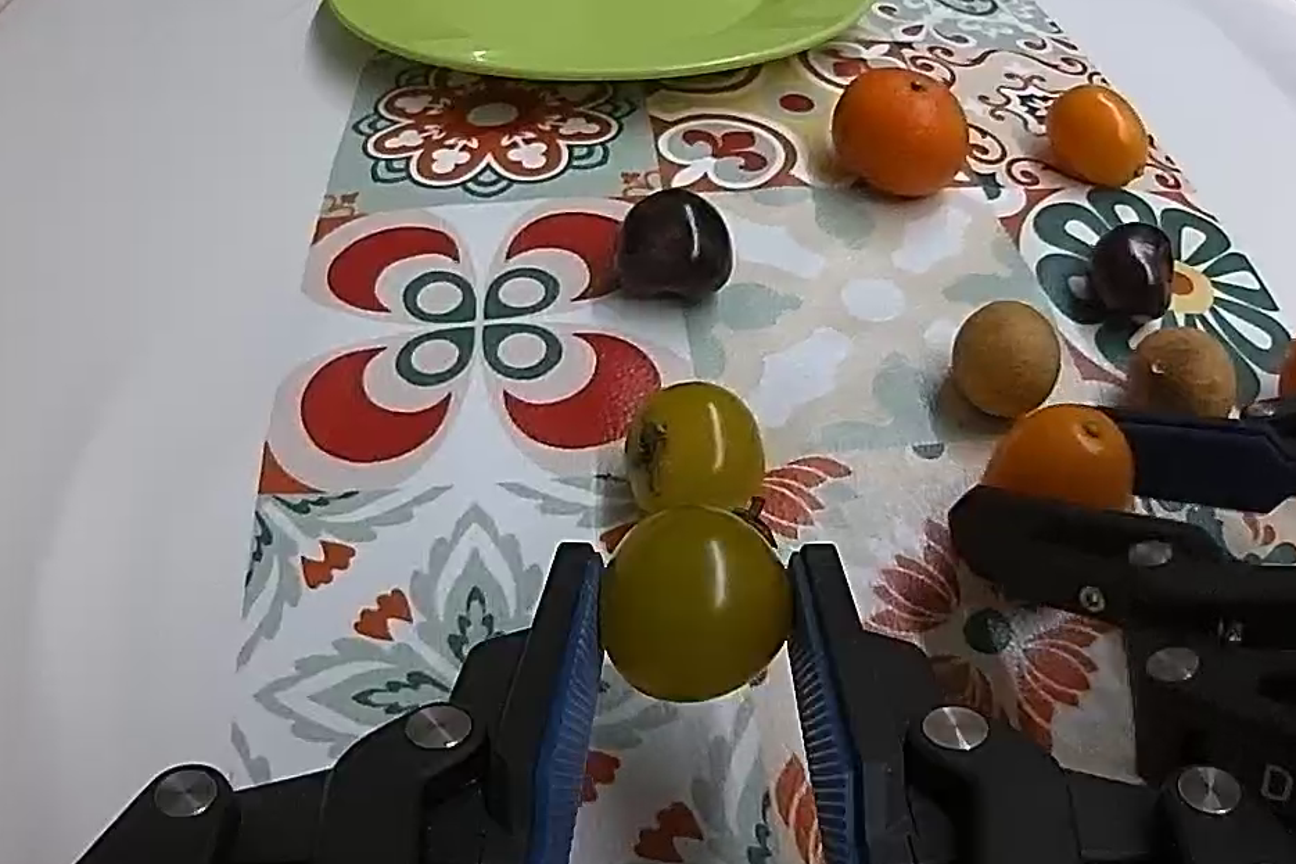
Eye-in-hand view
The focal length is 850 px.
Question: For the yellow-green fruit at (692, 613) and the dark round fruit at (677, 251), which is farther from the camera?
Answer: The dark round fruit.

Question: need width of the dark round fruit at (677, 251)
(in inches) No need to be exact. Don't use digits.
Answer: One inch.

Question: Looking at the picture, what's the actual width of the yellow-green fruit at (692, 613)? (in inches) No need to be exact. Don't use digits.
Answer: One inch.

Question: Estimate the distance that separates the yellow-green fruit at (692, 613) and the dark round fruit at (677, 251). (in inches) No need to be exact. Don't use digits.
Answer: Four inches.

